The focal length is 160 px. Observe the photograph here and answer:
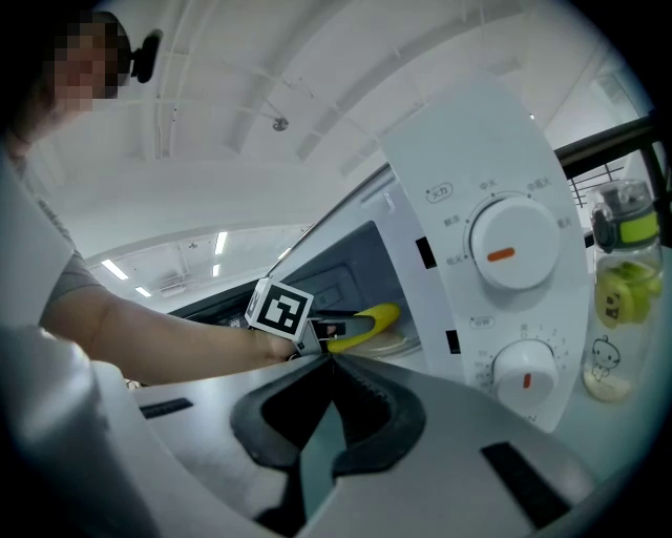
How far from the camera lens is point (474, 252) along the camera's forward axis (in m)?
0.06

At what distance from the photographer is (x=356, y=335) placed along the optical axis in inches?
9.29

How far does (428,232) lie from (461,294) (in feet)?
0.13

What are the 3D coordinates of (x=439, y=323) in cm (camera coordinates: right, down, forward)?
(8.4, 4.1, 11.3)

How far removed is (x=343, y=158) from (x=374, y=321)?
4370mm

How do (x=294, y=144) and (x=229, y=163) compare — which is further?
(x=294, y=144)

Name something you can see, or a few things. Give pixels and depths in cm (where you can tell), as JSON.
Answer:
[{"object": "corn", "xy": [386, 316], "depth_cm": 27.2}, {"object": "green cap", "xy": [637, 229]}]

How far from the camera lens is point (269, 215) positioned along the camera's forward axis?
2.33 metres

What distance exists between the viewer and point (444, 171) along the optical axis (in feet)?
0.20

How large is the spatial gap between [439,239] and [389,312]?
0.22 meters

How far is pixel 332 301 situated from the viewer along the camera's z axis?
46.2 cm

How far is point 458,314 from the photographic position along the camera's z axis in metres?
0.08

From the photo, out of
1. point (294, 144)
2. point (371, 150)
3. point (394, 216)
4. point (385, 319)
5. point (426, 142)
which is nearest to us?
point (426, 142)

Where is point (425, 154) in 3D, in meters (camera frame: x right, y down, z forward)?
(0.047, -0.062, 0.065)

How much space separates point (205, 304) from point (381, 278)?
43.5cm

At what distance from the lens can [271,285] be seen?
19.4cm

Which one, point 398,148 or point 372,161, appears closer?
point 398,148

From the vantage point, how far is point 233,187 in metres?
1.99
